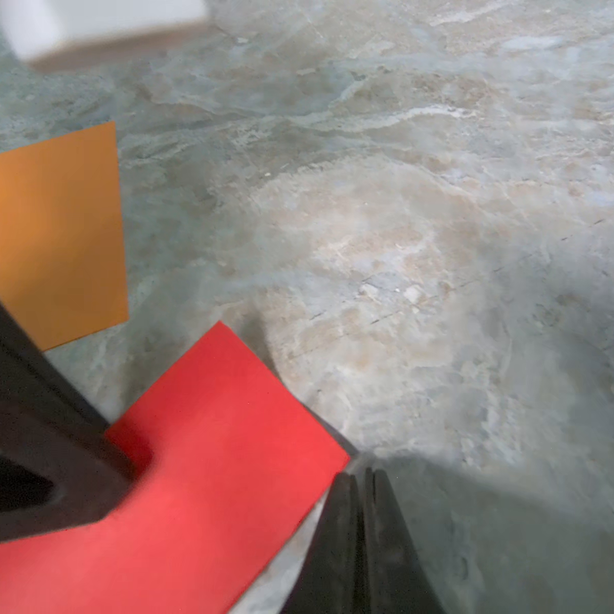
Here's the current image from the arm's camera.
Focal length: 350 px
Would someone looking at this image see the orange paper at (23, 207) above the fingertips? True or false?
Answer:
true
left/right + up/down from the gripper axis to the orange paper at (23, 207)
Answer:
left by 14.9 centimeters, up by 5.5 centimeters
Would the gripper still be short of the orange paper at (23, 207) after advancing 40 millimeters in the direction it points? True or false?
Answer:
true
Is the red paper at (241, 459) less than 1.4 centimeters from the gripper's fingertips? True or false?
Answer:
false
